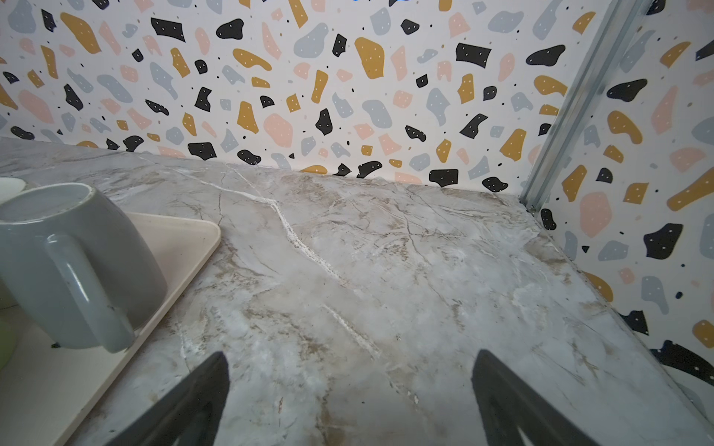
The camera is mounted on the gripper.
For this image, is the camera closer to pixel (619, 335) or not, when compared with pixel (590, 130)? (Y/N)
Y
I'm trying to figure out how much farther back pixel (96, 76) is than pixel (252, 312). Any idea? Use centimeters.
around 23.1 cm
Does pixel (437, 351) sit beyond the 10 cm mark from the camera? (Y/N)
Y
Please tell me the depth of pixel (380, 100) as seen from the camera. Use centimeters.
around 43.2 cm
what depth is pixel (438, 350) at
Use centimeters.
around 21.6 cm
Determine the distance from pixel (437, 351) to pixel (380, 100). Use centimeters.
around 37.0 cm
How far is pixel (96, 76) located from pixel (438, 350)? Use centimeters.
around 70.2 cm
